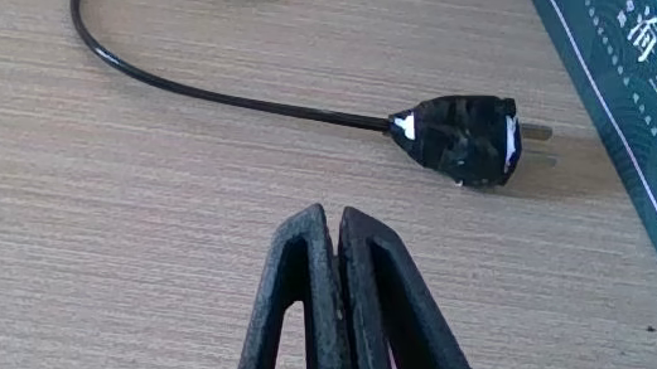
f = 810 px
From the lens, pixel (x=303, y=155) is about 0.27 metres away.
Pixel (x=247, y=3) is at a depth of 0.31 metres.
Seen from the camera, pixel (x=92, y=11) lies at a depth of 0.30 metres.
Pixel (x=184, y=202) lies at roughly 0.25 metres from the camera.
